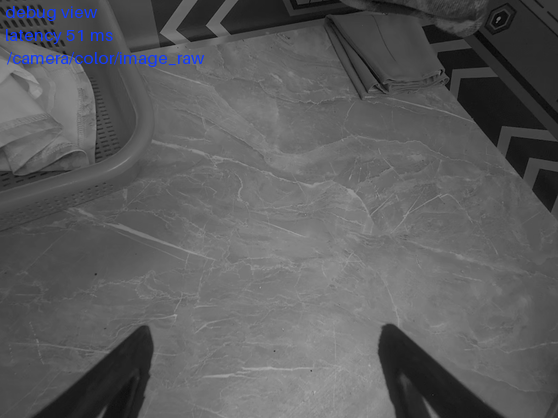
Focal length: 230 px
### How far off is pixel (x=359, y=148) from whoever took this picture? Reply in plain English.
The distance from the camera to pixel (x=359, y=148) is 41.2 cm.

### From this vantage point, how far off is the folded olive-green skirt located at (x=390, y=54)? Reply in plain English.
The range from the camera to the folded olive-green skirt located at (x=390, y=54) is 48.7 cm.

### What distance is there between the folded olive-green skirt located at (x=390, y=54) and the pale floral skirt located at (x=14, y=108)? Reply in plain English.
In the real scene, the folded olive-green skirt located at (x=390, y=54) and the pale floral skirt located at (x=14, y=108) are separated by 60.3 cm, point to point.

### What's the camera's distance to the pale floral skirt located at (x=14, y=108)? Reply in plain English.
The pale floral skirt located at (x=14, y=108) has a depth from the camera of 23.3 cm.

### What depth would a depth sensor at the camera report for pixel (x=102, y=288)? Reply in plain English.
The range from the camera to pixel (x=102, y=288) is 24.8 cm.

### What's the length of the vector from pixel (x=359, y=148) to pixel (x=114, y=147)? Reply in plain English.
The segment joining pixel (x=359, y=148) and pixel (x=114, y=147) has a length of 37.4 cm.

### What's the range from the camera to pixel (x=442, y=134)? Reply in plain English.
The range from the camera to pixel (x=442, y=134) is 48.1 cm.

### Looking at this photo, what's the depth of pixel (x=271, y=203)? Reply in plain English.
The camera is separated from pixel (x=271, y=203) by 33.4 cm.

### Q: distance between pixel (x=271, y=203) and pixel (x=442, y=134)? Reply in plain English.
Going straight from pixel (x=271, y=203) to pixel (x=442, y=134) covers 38.9 cm.

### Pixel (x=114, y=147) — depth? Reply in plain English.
The distance between the lens and pixel (x=114, y=147) is 29.7 cm.

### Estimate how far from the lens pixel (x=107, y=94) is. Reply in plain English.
In camera coordinates, pixel (x=107, y=94) has a depth of 31.7 cm.

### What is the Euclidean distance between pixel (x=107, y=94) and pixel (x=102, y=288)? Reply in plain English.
Taking depth into account, pixel (x=107, y=94) and pixel (x=102, y=288) are 24.8 cm apart.

